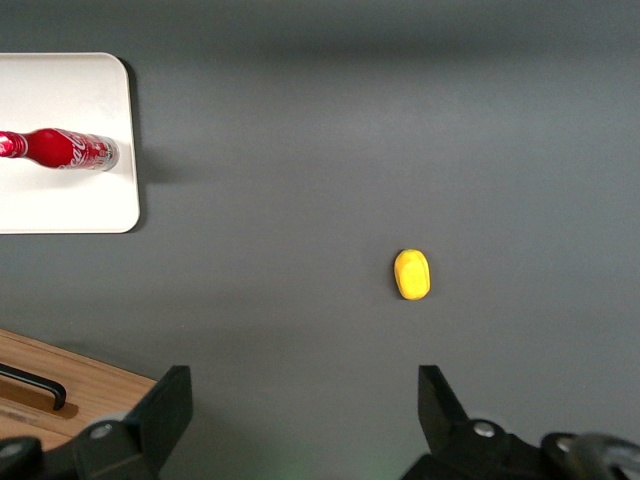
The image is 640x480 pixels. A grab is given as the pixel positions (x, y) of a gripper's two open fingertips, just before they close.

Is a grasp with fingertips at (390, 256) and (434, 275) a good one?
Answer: Yes

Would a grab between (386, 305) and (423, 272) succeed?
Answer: No

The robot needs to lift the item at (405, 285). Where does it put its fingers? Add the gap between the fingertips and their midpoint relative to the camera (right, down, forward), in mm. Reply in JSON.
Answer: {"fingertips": [[387, 275], [431, 268]], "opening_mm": 71, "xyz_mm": [134, 51, 610]}

